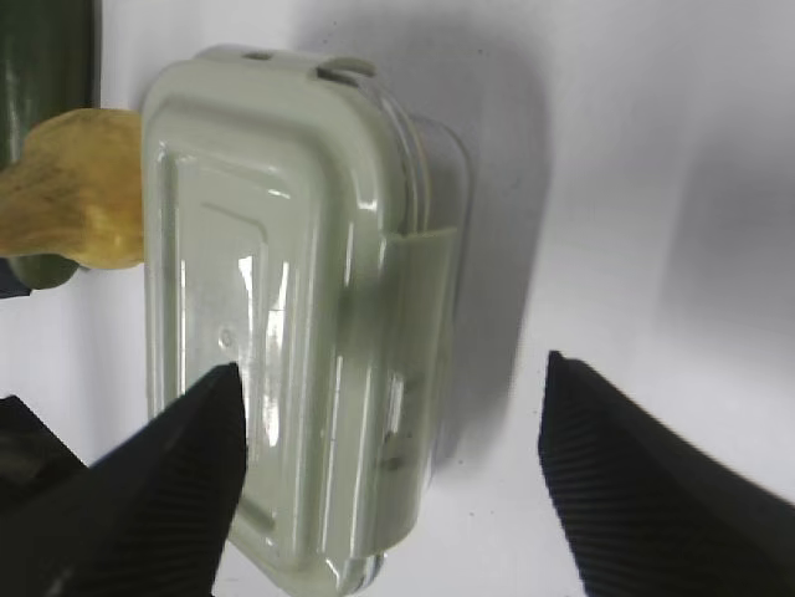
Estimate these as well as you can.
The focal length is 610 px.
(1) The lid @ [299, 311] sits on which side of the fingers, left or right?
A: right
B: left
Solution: B
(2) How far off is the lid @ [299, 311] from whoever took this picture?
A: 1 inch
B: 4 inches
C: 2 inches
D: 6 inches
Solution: D
